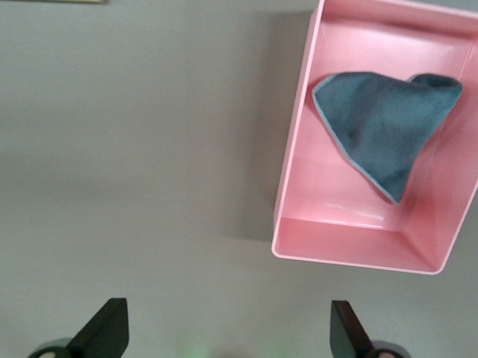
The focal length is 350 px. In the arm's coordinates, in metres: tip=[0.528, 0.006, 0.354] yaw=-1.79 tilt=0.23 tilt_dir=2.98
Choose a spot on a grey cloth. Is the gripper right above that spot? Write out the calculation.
Grey cloth: pixel (381, 118)
Where the gripper would land: (241, 139)
Offset right in the picture ≈ 0.195 m
Offset up in the picture ≈ 0.029 m
Picture right, in the arm's axes = (cos(yaw), sin(yaw)) = (cos(-1.79), sin(-1.79)) = (-0.217, -0.976)
Picture up, in the arm's axes = (-sin(yaw), cos(yaw)) = (0.976, -0.217)
Move = offset right · picture right + offset up · picture up = 0.195 · (-0.217, -0.976) + 0.029 · (0.976, -0.217) = (-0.014, -0.197) m
New position = tip + move = (0.528, 0.006) + (-0.014, -0.197) = (0.514, -0.191) m
Length of the move = √((-0.014)² + (-0.197)²) = 0.197 m
Lined up (within 0.02 m)? 0.197 ≥ 0.02, so no
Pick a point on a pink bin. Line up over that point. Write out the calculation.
Pink bin: pixel (333, 217)
Where the gripper would land: (241, 139)
Offset right in the picture ≈ 0.144 m
Offset up in the picture ≈ -0.132 m
Picture right, in the arm's axes = (cos(yaw), sin(yaw)) = (cos(-1.79), sin(-1.79)) = (-0.217, -0.976)
Picture up, in the arm's axes = (-sin(yaw), cos(yaw)) = (0.976, -0.217)
Move = offset right · picture right + offset up · picture up = 0.144 · (-0.217, -0.976) + (-0.132) · (0.976, -0.217) = (-0.160, -0.112) m
New position = tip + move = (0.528, 0.006) + (-0.160, -0.112) = (0.368, -0.106) m
Length of the move = √((-0.160)² + (-0.112)²) = 0.195 m
Lined up before the move (within 0.02 m)? 0.195 ≥ 0.02, so no
